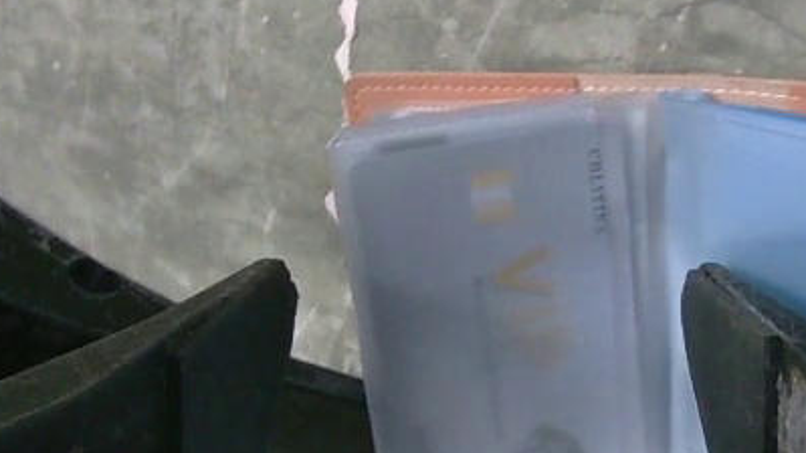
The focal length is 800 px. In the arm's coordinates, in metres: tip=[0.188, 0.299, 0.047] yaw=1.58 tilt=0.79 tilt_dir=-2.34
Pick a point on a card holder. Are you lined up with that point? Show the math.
Card holder: pixel (528, 237)
Going straight down, the gripper lands at: (518, 259)
Offset right in the image ≈ 0.000 m
Offset up in the image ≈ 0.004 m
Image right, in the arm's axes = (cos(yaw), sin(yaw)) = (cos(1.58), sin(1.58)) = (-0.009, 1.000)
Image up, in the arm's axes = (-sin(yaw), cos(yaw)) = (-1.000, -0.009)
Move = offset right × image right + offset up × image up = 0.000 × (-0.009, 1.000) + 0.004 × (-1.000, -0.009) = (-0.004, 0.000) m
Target = tip + move = (0.188, 0.299) + (-0.004, 0.000) = (0.184, 0.299) m
Length of the move = √((-0.004)² + 0.000²) = 0.004 m
Lined up (within 0.02 m)? 0.004 < 0.02, so yes
